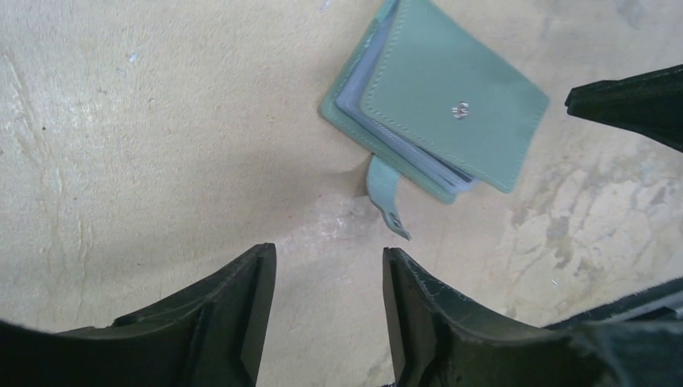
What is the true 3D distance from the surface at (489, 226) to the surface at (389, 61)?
Just about 14.3 cm.
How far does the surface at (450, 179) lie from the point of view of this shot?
Roughly 20.0 cm.
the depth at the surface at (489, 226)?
Roughly 24.5 cm from the viewpoint.
